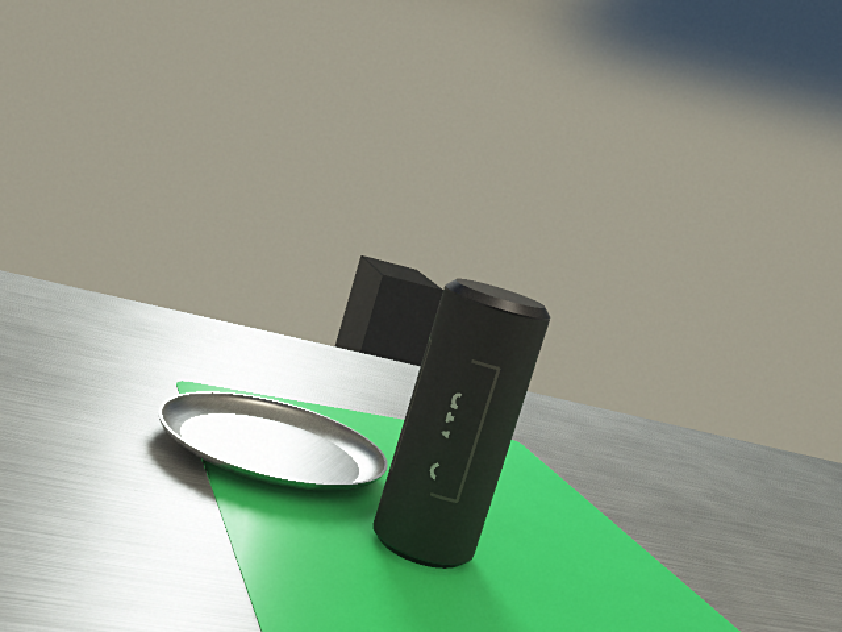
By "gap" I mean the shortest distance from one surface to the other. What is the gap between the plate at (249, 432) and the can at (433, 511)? approx. 2.3 cm
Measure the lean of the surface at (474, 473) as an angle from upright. approx. 0 deg
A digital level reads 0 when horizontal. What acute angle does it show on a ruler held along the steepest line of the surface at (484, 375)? approx. 90 deg
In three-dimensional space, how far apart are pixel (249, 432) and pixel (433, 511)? approx. 15.8 cm
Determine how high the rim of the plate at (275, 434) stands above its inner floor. approx. 0.9 cm
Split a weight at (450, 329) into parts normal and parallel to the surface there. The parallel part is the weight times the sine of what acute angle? approx. 90 deg
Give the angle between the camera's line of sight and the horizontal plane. approx. 9 deg
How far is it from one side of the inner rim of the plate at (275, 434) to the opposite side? approx. 13.0 cm
